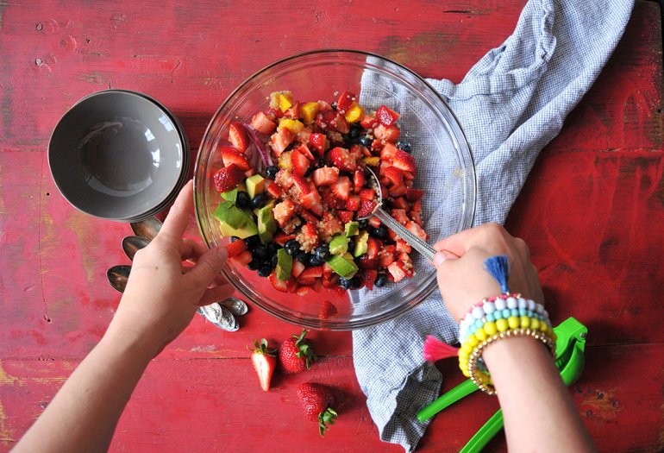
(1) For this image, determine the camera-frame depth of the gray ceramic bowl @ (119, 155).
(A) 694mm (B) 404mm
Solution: (A) 694mm
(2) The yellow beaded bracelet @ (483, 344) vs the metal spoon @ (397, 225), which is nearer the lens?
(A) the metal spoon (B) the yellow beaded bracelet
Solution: (B) the yellow beaded bracelet
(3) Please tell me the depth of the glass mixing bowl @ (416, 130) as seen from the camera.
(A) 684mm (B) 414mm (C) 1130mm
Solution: (A) 684mm
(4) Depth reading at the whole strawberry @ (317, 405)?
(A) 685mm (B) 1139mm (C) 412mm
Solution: (A) 685mm
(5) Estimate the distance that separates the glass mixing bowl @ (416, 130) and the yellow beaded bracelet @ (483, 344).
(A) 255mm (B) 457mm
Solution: (A) 255mm
